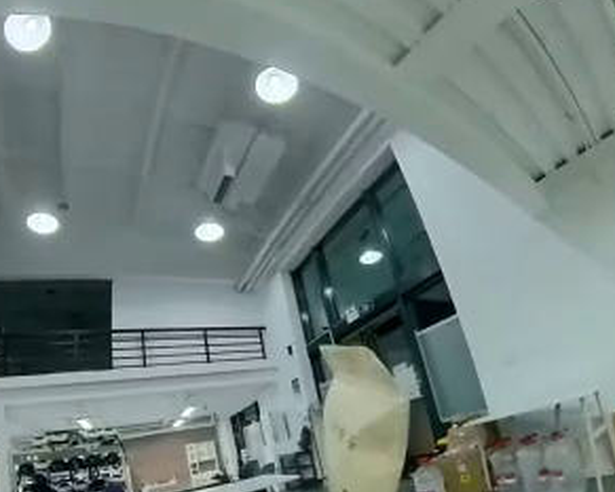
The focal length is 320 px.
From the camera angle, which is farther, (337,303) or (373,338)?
(337,303)

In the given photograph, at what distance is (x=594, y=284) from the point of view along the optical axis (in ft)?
7.155

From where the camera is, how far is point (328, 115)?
18.778 feet

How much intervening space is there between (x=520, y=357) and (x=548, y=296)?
2.176 feet

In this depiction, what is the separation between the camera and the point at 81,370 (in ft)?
17.602

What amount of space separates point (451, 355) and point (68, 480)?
6541 millimetres

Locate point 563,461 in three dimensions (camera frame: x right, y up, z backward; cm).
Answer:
(189.6, -144.0, -151.3)

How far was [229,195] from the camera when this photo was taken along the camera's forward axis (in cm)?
590.2

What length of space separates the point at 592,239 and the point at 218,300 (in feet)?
22.871

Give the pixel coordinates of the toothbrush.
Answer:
[360,455]

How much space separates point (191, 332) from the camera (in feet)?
21.516

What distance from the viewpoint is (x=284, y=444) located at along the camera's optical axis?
5.616 metres

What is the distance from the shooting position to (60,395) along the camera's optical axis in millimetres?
4474

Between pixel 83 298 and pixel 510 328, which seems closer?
pixel 510 328

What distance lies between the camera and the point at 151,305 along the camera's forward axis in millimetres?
6530

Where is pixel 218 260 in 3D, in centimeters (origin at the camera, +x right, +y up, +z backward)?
(-211.2, -29.8, -770.9)

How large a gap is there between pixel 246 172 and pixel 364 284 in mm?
2726

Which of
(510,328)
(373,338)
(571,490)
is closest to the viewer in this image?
(571,490)
